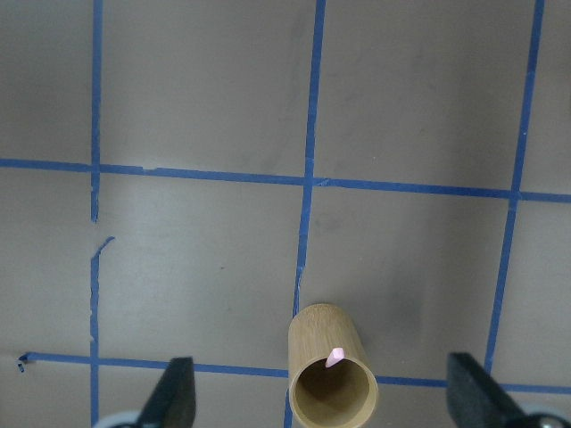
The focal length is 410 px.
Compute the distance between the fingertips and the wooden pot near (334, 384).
0.317 m
